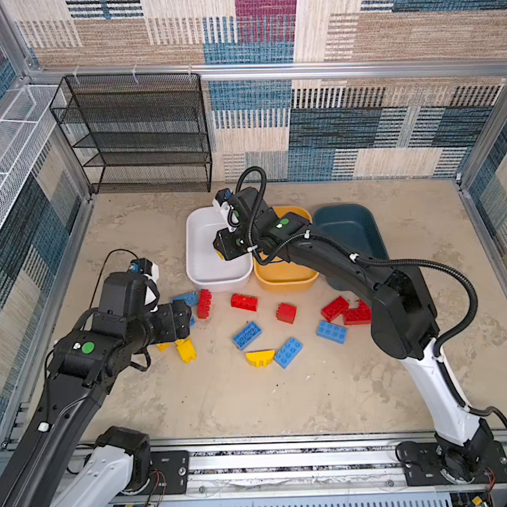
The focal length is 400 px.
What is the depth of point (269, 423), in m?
0.810
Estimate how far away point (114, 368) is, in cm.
51.1
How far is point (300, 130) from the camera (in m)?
1.132
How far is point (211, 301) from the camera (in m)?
0.973
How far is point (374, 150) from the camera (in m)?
1.188
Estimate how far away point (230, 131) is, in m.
1.127
